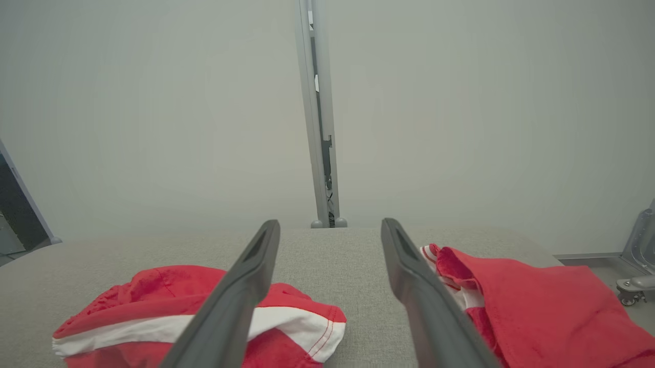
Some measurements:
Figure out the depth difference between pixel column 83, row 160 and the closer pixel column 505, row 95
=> 14.3 centimetres, approximately.
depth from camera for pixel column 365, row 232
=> Its depth is about 48.7 centimetres.
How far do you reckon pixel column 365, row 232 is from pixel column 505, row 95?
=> Estimated: 53.5 centimetres.
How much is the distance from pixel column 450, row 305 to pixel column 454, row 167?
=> Close to 74.4 centimetres.
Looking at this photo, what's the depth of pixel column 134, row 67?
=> Roughly 67.6 centimetres.
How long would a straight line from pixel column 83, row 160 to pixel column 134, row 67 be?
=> About 35.7 centimetres apart.
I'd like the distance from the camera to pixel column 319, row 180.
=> 76.8 centimetres.
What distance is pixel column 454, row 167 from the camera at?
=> The depth is 71.8 centimetres.
